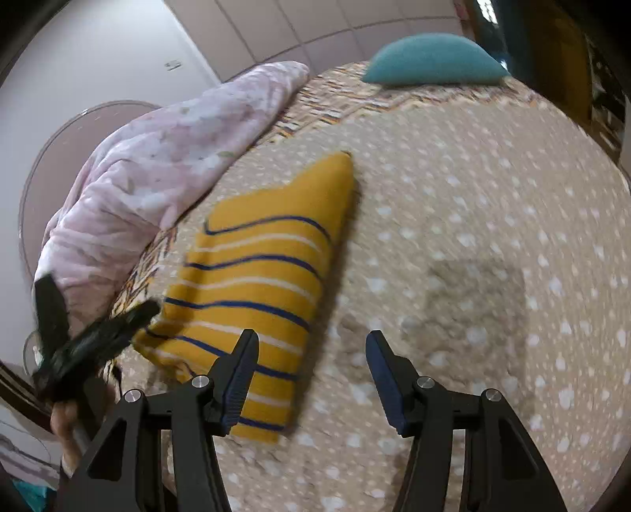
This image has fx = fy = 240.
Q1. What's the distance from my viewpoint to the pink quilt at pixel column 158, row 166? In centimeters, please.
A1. 44.8 cm.

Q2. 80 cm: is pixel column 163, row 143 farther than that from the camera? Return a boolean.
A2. False

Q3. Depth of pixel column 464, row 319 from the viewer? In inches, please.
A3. 6.2 in.

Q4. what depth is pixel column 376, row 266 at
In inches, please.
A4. 8.8 in.

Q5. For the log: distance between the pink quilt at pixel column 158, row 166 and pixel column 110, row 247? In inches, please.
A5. 9.1 in.

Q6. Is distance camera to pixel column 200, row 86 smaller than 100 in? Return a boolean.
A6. True

